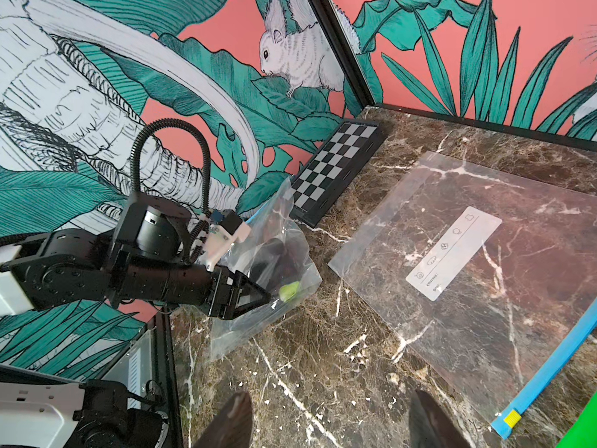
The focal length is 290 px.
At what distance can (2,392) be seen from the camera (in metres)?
0.390

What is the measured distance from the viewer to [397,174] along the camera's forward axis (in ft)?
1.733

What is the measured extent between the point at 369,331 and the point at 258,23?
600 mm

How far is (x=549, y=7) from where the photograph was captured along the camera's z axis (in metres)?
0.316

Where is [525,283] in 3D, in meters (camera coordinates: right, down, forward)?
(0.262, 0.064, 0.301)

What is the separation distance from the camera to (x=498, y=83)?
42.9cm

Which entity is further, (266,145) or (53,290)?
(266,145)

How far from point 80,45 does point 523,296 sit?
2.441 ft

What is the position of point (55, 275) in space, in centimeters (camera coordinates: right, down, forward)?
(-24.1, 4.9, 31.2)

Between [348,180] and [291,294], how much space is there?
9.68 inches

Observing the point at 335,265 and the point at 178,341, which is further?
the point at 178,341

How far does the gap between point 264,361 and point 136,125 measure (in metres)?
0.485

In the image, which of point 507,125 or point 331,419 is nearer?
point 331,419

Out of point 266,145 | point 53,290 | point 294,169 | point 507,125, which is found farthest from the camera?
point 294,169

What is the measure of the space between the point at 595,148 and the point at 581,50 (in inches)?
4.54

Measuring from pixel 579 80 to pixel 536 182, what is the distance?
12.4cm

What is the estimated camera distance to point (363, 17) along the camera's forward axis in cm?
58.1

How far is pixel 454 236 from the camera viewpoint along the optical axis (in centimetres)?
38.8

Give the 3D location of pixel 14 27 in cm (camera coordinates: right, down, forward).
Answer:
(-42.5, -27.6, 49.8)

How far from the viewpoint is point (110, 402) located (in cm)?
45.4

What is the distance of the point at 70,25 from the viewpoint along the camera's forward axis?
52.0 cm

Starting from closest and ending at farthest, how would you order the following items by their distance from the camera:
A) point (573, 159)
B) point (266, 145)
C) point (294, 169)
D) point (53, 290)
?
point (53, 290) → point (573, 159) → point (266, 145) → point (294, 169)

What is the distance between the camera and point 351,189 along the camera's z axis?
0.586m
